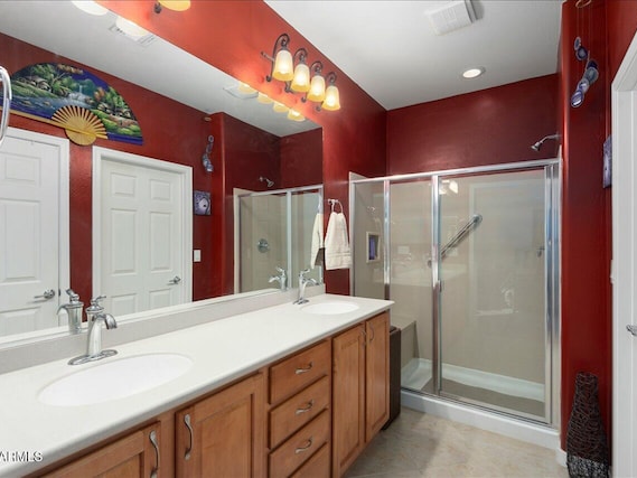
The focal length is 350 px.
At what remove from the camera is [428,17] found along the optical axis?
6.71 ft

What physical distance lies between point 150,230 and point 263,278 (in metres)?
0.74

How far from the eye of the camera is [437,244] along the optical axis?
2637mm

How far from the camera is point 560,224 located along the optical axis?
6.62 ft

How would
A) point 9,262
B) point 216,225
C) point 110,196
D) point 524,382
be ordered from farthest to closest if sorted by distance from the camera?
point 524,382 > point 216,225 > point 110,196 > point 9,262

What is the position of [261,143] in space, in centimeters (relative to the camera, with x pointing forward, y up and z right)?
(207, 57, -34)

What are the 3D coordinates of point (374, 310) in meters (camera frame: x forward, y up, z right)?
(1.91, -0.40, 0.31)

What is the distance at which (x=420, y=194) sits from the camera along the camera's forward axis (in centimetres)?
300

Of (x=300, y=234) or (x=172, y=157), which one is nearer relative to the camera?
(x=172, y=157)

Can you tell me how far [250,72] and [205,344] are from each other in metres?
1.47

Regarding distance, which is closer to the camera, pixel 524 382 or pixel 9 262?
pixel 9 262

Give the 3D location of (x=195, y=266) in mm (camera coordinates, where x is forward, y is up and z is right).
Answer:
(1631, -132, -580)

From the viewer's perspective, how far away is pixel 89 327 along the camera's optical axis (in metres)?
1.18

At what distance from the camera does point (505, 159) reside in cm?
289

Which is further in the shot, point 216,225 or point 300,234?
point 300,234

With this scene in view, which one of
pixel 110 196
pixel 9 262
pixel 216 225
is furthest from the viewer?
pixel 216 225

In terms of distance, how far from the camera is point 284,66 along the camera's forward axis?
77.2 inches

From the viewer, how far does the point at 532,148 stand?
8.63ft

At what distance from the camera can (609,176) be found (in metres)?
1.63

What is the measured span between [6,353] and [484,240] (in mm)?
2876

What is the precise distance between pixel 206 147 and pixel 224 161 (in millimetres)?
124

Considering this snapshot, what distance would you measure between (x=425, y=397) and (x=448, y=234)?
1264mm

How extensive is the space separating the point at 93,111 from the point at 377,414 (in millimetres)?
2006
